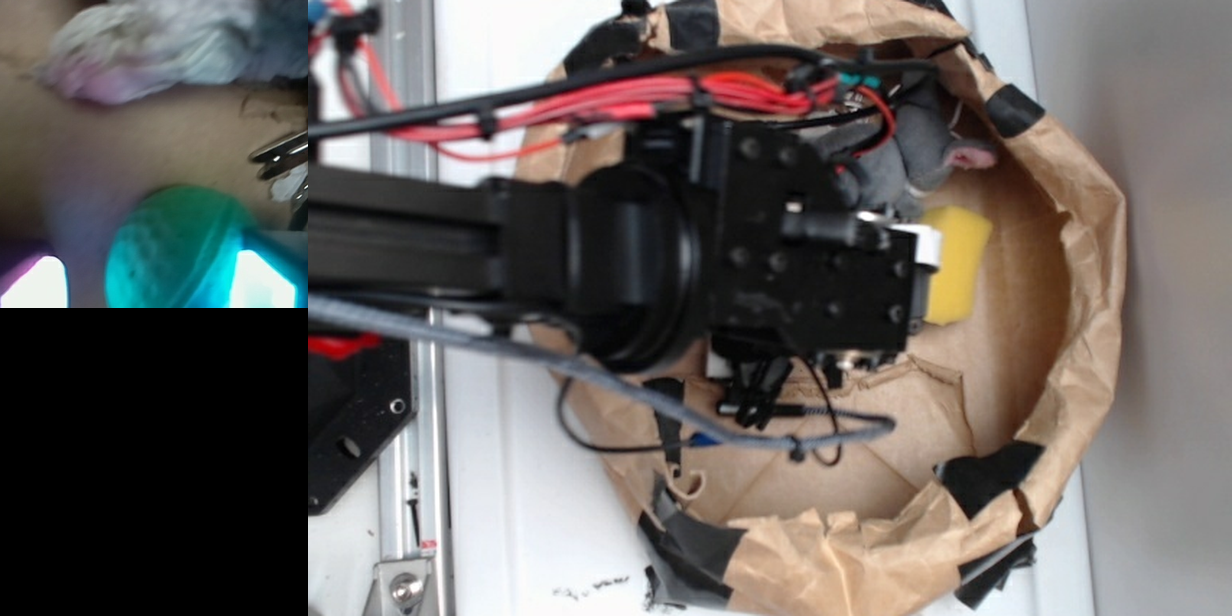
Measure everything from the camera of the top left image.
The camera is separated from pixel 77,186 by 67 millimetres.
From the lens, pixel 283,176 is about 80 millimetres away.
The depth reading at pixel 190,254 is 60 millimetres.
